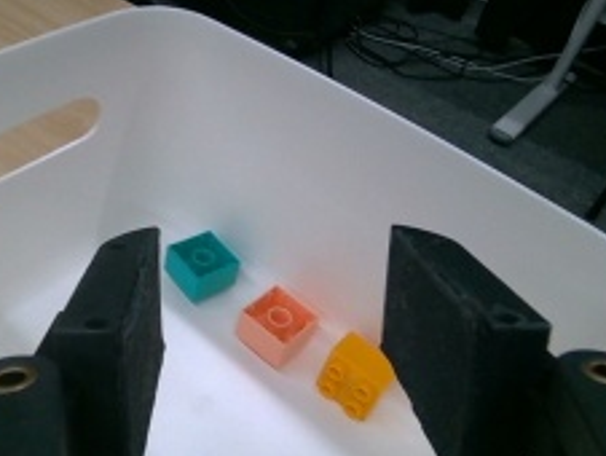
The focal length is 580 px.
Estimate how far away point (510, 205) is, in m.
0.220
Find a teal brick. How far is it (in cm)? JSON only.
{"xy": [202, 266], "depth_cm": 33.0}
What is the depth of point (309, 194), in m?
0.292
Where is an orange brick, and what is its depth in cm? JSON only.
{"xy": [355, 376], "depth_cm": 28.4}
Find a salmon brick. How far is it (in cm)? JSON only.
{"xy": [277, 323], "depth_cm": 31.4}
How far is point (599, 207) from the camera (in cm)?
141.6
